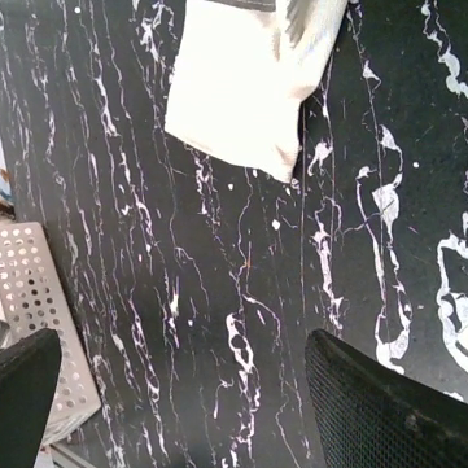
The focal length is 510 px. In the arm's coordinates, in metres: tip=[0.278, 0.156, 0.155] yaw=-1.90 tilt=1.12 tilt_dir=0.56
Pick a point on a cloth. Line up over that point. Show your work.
Cloth: at (263, 14)
Going straight down, the gripper lands at: (455, 275)
Offset right in the image ≈ -0.113 m
Offset up in the image ≈ 0.121 m
Image right, in the arm's axes = (cos(yaw), sin(yaw)) = (cos(-1.90), sin(-1.90)) = (-0.323, -0.946)
Image up, in the arm's axes = (-sin(yaw), cos(yaw)) = (0.946, -0.323)
Move = offset right × image right + offset up × image up = -0.113 × (-0.323, -0.946) + 0.121 × (0.946, -0.323) = (0.151, 0.068) m
New position = tip + move = (0.278, 0.156) + (0.151, 0.068) = (0.429, 0.224) m
Distance to move = √(0.151² + 0.068²) = 0.166 m
Lined up before the move (within 0.02 m)? 0.166 ≥ 0.02, so no
